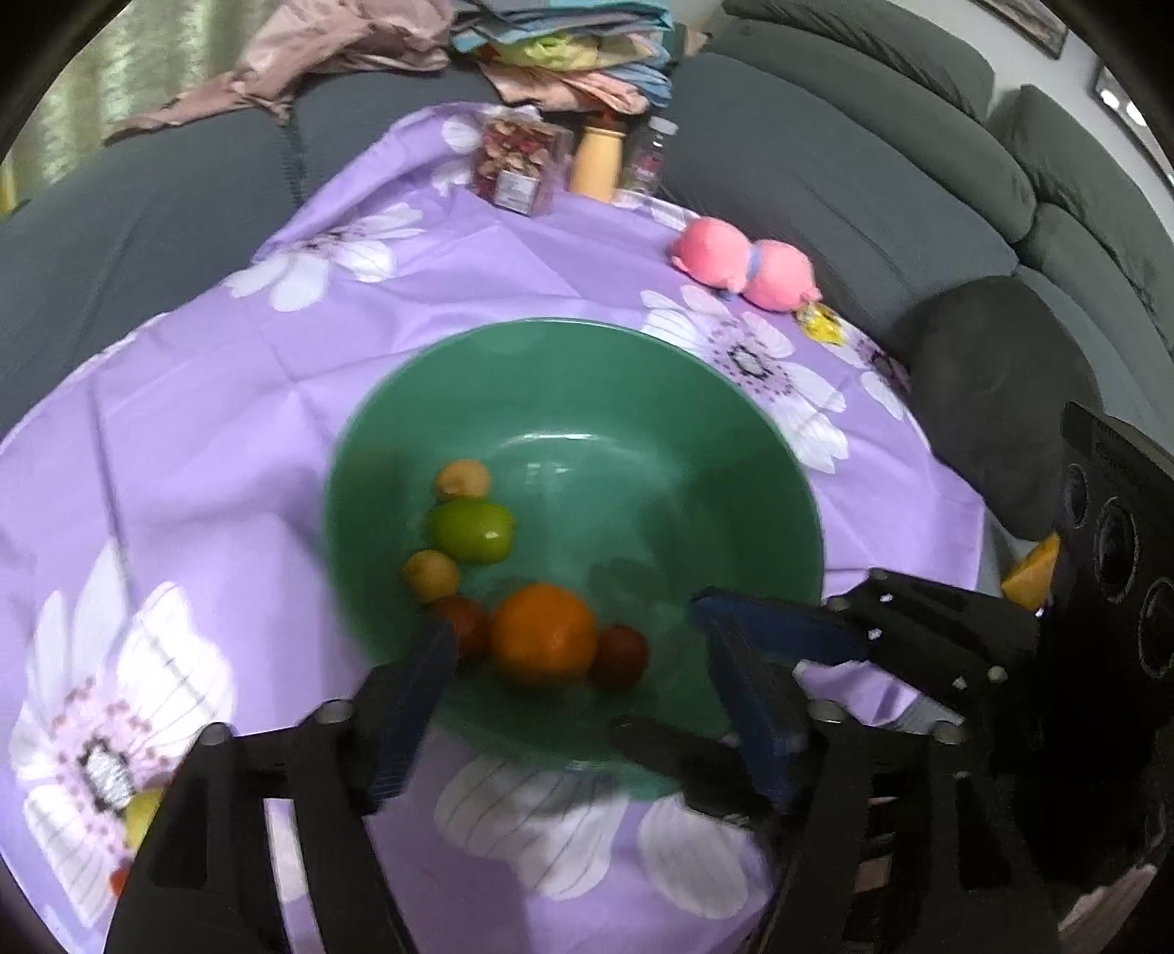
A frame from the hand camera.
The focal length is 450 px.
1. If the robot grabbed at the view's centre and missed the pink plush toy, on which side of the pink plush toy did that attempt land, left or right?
Left.
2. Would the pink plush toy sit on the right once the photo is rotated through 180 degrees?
No.
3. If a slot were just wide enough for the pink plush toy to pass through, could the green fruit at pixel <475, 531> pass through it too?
Yes.
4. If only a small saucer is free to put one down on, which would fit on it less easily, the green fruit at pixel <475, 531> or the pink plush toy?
The pink plush toy.
